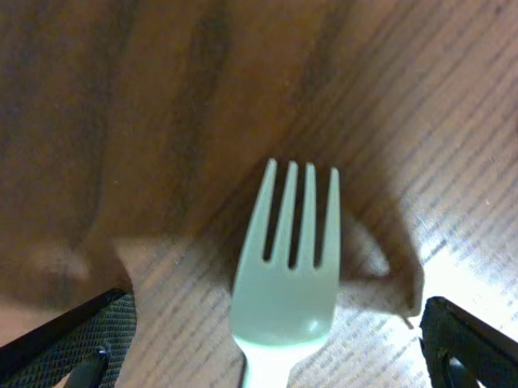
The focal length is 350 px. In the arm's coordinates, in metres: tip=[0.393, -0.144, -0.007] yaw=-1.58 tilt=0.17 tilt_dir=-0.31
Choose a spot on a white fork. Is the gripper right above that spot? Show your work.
White fork: at (284, 296)
Going straight down, the gripper lands at: (274, 321)
Error right in the picture ~ 0.003 m
Error up in the picture ~ 0.012 m
Picture right, in the arm's axes = (cos(yaw), sin(yaw)) = (cos(-1.58), sin(-1.58)) = (-0.009, -1.000)
Picture up, in the arm's axes = (-sin(yaw), cos(yaw)) = (1.000, -0.009)
Move = error right * picture right + error up * picture up = 0.003 * (-0.009, -1.000) + 0.012 * (1.000, -0.009) = (0.012, -0.003) m
New position = tip + move = (0.393, -0.144) + (0.012, -0.003) = (0.405, -0.147) m
Distance to move = sqrt(0.012**2 + (-0.003)**2) = 0.012 m
Lined up (within 0.02 m)? 0.012 < 0.02, so yes
